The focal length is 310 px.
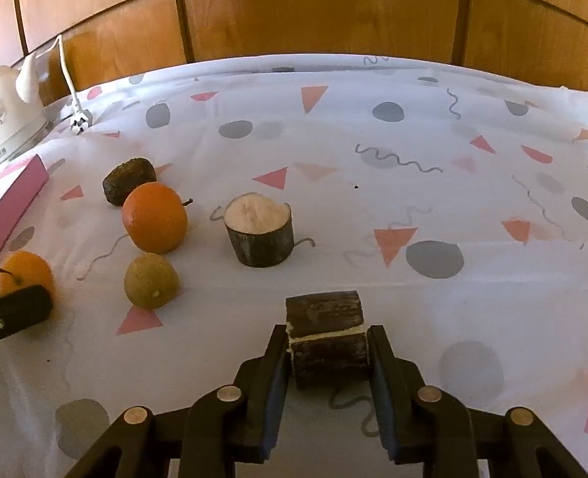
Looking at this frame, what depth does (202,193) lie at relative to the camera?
207 mm

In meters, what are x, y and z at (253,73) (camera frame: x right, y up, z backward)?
(-0.061, 0.229, -0.388)

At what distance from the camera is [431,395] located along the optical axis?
0.07 meters

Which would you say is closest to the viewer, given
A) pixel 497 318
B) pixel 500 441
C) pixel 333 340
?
pixel 500 441

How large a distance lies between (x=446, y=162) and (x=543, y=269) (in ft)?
0.37

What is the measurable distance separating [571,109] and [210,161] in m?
0.47

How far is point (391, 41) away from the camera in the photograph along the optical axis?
352mm

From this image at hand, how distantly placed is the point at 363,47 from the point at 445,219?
12.52 inches

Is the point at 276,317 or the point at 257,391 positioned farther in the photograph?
the point at 276,317

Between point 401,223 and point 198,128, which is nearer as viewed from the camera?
point 401,223

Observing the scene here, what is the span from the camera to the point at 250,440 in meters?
0.06

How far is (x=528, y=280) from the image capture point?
0.434ft

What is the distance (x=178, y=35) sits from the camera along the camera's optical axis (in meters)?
0.37

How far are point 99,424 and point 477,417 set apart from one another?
0.463 feet

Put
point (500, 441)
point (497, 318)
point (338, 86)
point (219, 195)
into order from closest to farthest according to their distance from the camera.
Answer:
point (500, 441)
point (497, 318)
point (219, 195)
point (338, 86)

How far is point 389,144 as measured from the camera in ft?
0.77

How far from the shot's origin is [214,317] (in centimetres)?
13.7

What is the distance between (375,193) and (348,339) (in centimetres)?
11.9

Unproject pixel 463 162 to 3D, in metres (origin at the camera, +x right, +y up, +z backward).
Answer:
(0.131, 0.061, -0.215)

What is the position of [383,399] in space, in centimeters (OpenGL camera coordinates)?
(2.5, -4.7, -8.0)

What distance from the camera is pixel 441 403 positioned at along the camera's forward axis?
0.07m

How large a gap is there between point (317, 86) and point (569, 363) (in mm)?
284

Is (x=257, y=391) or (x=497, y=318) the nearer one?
(x=257, y=391)
